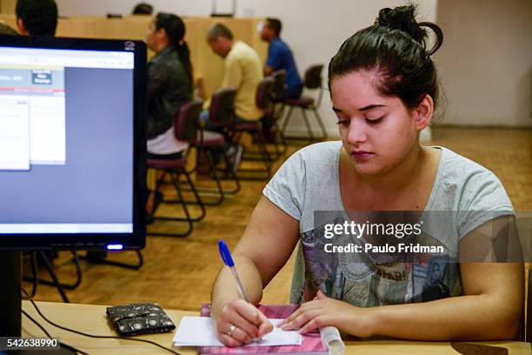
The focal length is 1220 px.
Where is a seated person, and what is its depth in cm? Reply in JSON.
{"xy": [375, 184], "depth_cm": 199.1}
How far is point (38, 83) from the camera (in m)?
1.792
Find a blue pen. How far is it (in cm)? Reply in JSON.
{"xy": [232, 267], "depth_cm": 180.2}
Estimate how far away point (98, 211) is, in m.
1.834
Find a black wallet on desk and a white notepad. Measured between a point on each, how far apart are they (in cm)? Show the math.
Black wallet on desk: at (139, 319), depth: about 188.8 cm
White notepad: at (209, 338), depth: about 178.7 cm
Gap across the image: about 11.5 cm
Depth gap = 188.8 - 178.7 = 10.1 cm
Distance = sqrt(gap across the image^2 + depth gap^2) = sqrt(11.5^2 + 10.1^2) = 15.3 cm
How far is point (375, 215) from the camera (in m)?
1.981
